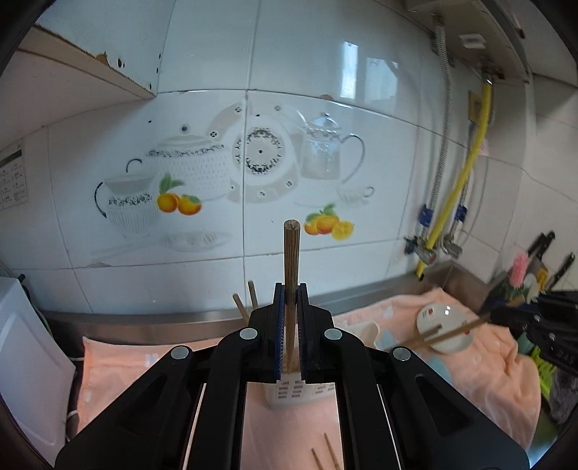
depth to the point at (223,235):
13 inches
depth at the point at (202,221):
12 inches
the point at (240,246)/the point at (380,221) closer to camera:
the point at (240,246)
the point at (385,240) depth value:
17 inches
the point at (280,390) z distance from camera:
11 inches
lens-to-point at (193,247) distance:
12 inches
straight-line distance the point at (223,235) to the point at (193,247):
2 inches
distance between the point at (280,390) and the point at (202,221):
11 inches
